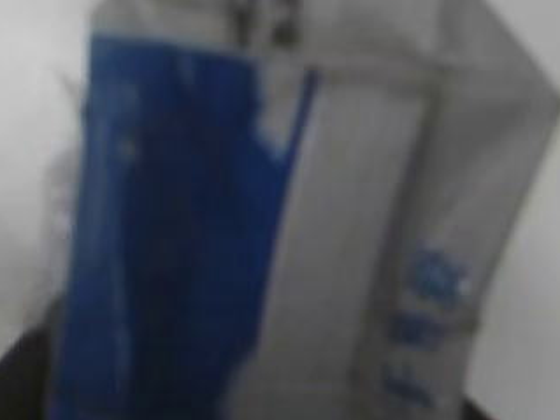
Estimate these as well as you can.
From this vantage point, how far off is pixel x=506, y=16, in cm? 23.9 cm from the camera.
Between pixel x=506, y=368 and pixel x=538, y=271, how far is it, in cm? Around 2.8 cm.
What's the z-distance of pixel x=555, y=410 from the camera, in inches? Close to 10.1 in.
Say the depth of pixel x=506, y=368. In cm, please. I'd say 25.3 cm.
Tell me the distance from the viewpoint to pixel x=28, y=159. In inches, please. 8.9 in from the camera.
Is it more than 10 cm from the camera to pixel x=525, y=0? yep
